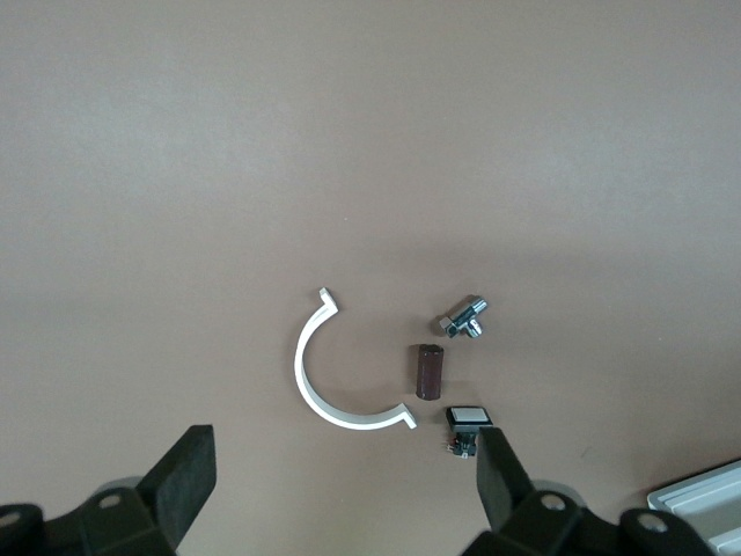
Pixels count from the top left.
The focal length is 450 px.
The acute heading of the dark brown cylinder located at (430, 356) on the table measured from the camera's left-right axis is 90 deg.
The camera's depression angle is 78 deg.
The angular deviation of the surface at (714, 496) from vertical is 86 deg.
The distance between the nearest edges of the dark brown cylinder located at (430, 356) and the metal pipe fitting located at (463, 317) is 18 millimeters.
